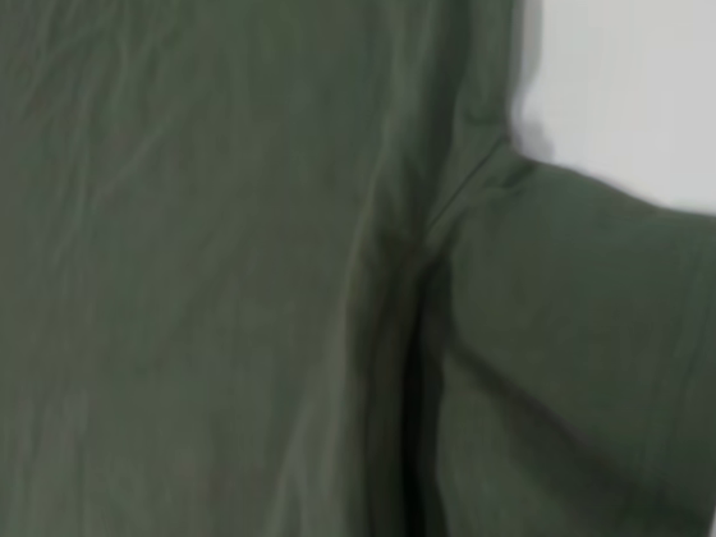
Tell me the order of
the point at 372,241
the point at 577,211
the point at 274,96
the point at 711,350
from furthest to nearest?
the point at 274,96 → the point at 372,241 → the point at 577,211 → the point at 711,350

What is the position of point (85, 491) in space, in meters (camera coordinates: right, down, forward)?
(-0.115, 0.094, 0.327)

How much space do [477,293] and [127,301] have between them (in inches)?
7.06

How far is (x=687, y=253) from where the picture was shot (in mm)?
210

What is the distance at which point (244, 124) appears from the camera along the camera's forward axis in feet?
1.115

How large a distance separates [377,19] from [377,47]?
0.013m

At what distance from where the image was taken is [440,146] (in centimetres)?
26.7

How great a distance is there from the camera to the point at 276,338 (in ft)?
0.944

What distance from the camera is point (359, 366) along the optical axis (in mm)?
259

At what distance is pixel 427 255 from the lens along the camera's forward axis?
0.842ft

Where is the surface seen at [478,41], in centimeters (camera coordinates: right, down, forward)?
(4.2, -7.9, 27.2)

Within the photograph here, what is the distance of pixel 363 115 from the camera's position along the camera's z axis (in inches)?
11.66

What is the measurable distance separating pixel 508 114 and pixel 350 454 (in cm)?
12.4

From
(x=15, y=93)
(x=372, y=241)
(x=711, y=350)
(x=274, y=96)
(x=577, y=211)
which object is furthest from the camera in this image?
(x=15, y=93)

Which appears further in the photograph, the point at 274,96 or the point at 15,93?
the point at 15,93

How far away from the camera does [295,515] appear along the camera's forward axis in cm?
25.8

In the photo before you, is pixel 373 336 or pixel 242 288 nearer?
pixel 373 336

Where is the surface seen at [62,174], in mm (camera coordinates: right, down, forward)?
(-161, -51, 423)

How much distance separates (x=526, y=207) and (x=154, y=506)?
181 mm

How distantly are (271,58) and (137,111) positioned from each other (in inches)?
3.61

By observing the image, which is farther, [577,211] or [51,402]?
[51,402]

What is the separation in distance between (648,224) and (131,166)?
0.843ft

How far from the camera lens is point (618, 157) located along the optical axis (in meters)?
0.233
